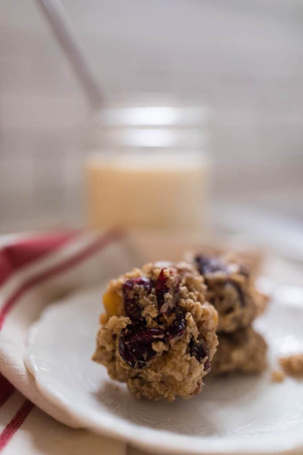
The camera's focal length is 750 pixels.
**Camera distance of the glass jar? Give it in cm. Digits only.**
44.1

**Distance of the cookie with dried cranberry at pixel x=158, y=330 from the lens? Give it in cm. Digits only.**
25.7

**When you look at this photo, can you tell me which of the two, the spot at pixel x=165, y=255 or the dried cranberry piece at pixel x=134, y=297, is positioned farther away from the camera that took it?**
spot at pixel x=165, y=255

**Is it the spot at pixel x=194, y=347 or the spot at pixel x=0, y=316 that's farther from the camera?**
spot at pixel x=0, y=316

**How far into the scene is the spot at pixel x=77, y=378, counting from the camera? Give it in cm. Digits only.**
26.8

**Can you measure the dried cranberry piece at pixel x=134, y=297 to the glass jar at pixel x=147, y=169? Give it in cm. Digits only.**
18.6

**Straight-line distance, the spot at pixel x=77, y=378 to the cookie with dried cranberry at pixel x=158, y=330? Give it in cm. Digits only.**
3.6

